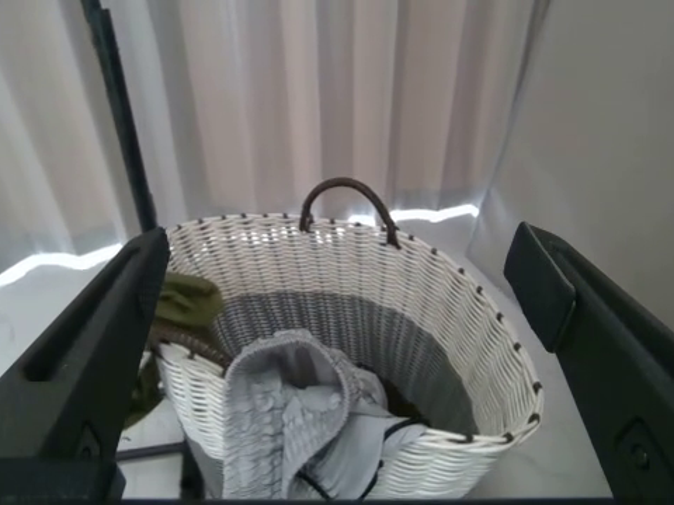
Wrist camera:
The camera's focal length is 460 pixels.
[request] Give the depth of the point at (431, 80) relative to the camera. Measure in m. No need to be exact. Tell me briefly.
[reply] Somewhere near 1.33m.
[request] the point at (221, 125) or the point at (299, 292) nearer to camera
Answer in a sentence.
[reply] The point at (299, 292) sits closer.
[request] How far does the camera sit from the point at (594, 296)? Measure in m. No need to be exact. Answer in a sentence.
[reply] That's 0.19m.
